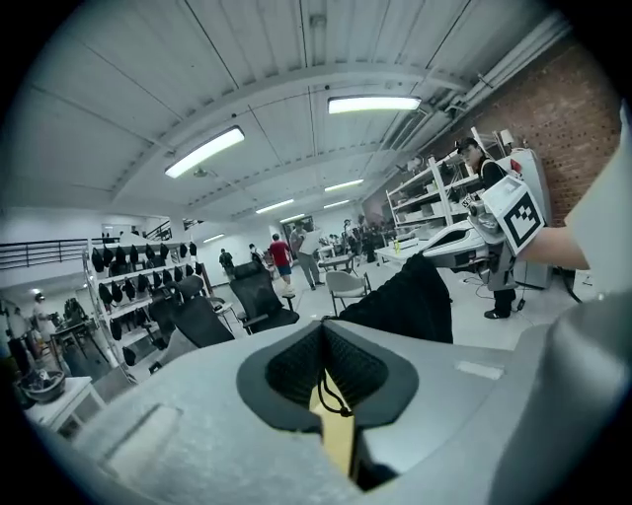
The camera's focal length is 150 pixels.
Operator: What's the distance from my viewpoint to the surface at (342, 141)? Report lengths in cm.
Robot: I'd estimate 252 cm.
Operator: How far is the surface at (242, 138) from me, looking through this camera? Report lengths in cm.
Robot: Around 135 cm.
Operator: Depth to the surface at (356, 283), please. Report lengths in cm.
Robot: That's 159 cm.
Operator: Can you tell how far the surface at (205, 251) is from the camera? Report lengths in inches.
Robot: 181 in, roughly.
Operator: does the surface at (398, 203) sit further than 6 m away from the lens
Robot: no
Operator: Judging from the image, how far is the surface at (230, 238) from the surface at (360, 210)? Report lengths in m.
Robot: That's roughly 4.62 m.
